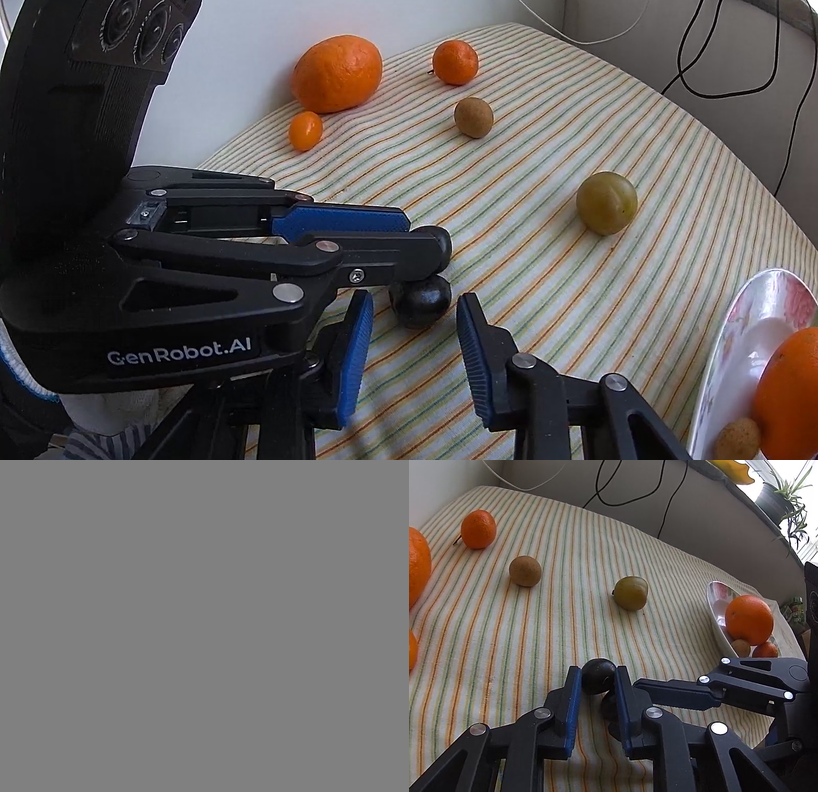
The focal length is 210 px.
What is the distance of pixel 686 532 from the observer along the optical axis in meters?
0.486

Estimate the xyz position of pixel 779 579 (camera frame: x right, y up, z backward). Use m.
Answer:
(0.674, 0.174, -0.653)

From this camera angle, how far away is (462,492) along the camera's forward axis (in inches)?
8.03

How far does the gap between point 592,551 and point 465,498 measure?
193 mm

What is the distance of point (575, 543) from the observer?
8.92 inches

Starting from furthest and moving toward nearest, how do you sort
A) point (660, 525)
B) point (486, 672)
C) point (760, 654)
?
point (660, 525)
point (760, 654)
point (486, 672)

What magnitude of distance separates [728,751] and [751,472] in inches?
23.26

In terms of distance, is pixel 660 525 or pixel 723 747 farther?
pixel 660 525

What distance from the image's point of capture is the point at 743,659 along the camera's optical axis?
5.46 inches

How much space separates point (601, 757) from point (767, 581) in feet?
2.795

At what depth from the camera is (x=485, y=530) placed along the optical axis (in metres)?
0.150

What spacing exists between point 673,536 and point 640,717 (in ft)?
1.683

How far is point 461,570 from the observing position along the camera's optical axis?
0.140 m

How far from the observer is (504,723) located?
0.317ft

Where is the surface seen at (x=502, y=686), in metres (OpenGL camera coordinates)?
(-0.064, -0.036, -0.109)

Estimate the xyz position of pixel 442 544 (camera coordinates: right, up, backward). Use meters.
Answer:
(-0.161, 0.077, -0.144)

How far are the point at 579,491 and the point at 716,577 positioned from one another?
1.060 feet

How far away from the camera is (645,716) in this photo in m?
0.079

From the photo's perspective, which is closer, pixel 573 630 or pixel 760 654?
pixel 573 630

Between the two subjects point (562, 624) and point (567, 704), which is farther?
point (562, 624)

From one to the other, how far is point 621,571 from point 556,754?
202mm

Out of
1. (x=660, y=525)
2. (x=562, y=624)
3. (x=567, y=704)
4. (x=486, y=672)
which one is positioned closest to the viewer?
(x=567, y=704)

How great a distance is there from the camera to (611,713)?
120 mm
